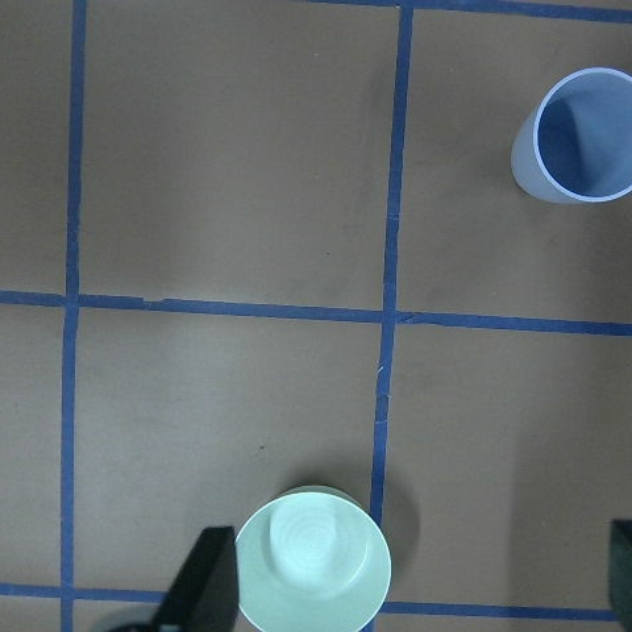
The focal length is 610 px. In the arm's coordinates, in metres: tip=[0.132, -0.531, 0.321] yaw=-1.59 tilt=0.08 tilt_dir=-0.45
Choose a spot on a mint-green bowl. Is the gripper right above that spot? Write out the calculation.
Mint-green bowl: at (312, 560)
Where the gripper would land: (379, 380)
Offset right in the picture ≈ -0.056 m
Offset up in the picture ≈ -0.144 m
Picture right, in the arm's axes = (cos(yaw), sin(yaw)) = (cos(-1.59), sin(-1.59)) = (-0.019, -1.000)
Picture up, in the arm's axes = (-sin(yaw), cos(yaw)) = (1.000, -0.019)
Move = offset right × picture right + offset up × picture up = -0.056 × (-0.019, -1.000) + (-0.144) × (1.000, -0.019) = (-0.143, 0.059) m
Target = tip + move = (0.132, -0.531) + (-0.143, 0.059) = (-0.011, -0.472) m
Length of the move = √((-0.143)² + 0.059²) = 0.155 m
Lined up (within 0.02 m)? 0.155 ≥ 0.02, so no
